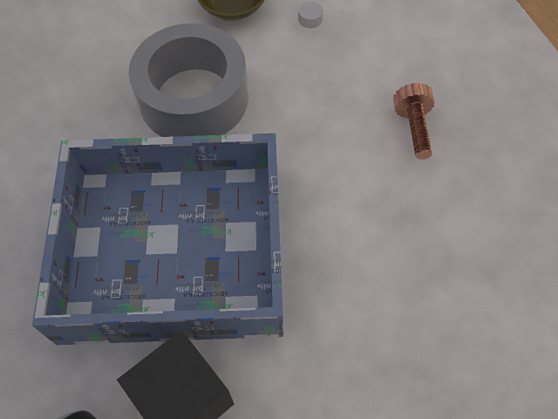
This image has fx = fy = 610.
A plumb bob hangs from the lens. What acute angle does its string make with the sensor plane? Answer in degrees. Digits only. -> 62
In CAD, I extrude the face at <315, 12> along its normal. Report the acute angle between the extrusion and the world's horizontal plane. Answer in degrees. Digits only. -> 89
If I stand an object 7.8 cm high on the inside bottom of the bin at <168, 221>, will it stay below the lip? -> No.
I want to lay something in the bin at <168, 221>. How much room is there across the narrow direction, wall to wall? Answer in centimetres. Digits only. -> 15.2
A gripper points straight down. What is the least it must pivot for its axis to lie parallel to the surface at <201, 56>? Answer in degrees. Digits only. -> 0
